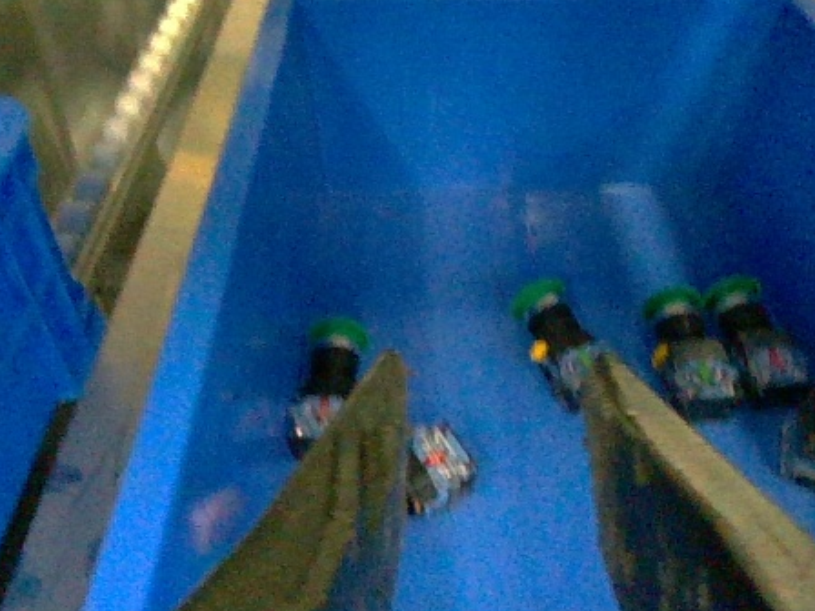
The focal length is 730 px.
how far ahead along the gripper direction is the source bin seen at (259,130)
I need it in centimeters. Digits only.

26.0

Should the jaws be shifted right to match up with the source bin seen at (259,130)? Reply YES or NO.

NO

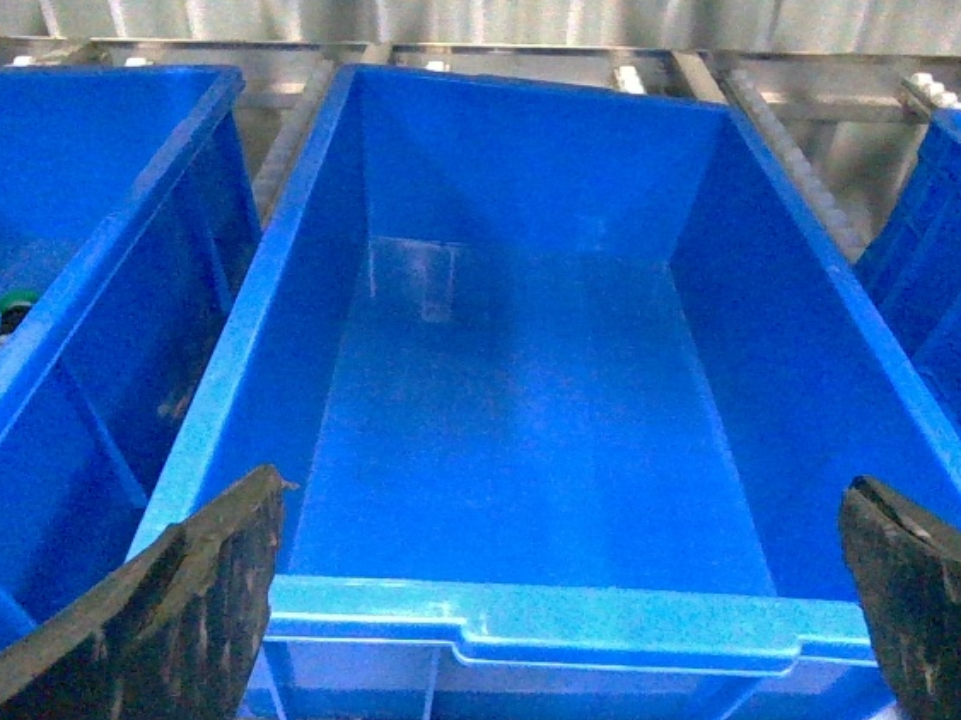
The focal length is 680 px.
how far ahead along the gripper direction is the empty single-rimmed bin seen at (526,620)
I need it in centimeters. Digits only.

6.6

